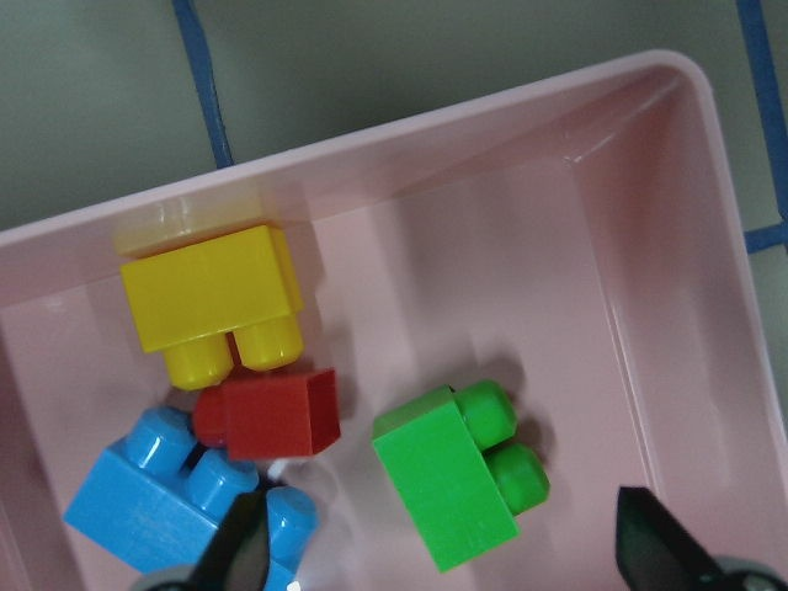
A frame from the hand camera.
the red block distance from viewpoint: 23.6 centimeters
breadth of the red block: 3.5 centimeters
